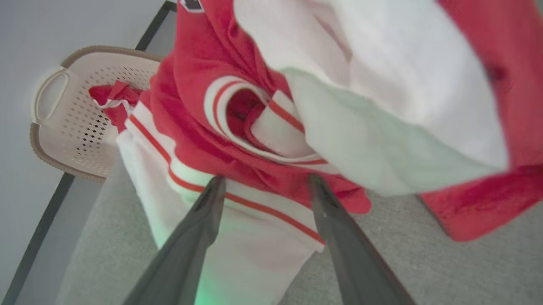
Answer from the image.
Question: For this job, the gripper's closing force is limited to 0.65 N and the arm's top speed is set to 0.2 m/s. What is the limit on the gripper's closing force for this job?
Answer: The closing force is limited to 0.65 N.

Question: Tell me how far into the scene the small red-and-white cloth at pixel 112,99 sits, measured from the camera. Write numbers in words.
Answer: Forty-two centimetres.

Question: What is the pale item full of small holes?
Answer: It is a plastic basket with a handle.

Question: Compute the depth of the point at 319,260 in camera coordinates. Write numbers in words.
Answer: Thirteen centimetres.

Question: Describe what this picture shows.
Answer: A two-fingered gripper is positioned over red and white striped fabric on a grey surface, with a light-coloured basket nearby.

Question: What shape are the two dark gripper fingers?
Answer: They are long and narrow.

